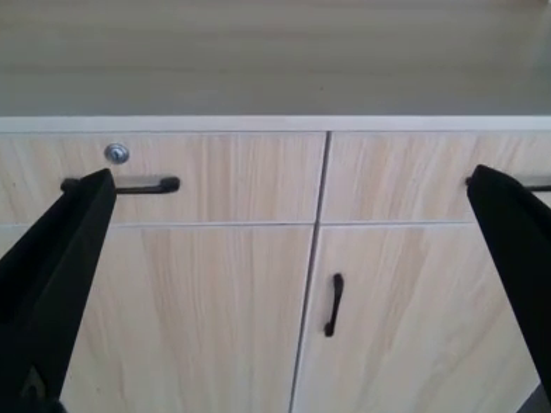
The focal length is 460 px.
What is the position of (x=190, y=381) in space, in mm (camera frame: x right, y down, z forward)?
(-137, 279, 725)

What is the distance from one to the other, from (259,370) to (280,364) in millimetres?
35

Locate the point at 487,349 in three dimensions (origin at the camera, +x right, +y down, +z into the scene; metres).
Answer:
(0.336, 0.228, 0.740)

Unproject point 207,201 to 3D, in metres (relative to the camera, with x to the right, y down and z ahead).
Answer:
(-0.073, -0.005, 0.479)

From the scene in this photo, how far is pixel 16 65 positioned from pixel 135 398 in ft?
1.818

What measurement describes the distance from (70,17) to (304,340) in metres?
0.553

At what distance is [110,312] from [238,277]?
18.6cm

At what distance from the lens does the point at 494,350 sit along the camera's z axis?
745 millimetres

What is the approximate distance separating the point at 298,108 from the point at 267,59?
4.42 inches

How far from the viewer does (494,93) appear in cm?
49.3

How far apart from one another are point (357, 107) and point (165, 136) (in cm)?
18.9

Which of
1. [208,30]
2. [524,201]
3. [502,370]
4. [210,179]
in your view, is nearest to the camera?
[524,201]

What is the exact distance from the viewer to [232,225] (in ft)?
1.661

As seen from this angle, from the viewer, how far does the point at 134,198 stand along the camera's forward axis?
47.0cm

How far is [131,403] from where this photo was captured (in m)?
0.776

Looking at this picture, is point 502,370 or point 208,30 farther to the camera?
point 502,370

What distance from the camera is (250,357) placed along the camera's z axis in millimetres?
686

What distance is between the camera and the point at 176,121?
0.422 metres

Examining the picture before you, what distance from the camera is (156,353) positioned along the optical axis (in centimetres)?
67.0

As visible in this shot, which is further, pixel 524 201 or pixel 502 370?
pixel 502 370

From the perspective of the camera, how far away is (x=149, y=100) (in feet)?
1.462

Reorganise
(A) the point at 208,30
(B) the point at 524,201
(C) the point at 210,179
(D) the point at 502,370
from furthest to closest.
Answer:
(D) the point at 502,370, (A) the point at 208,30, (C) the point at 210,179, (B) the point at 524,201

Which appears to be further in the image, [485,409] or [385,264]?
[485,409]
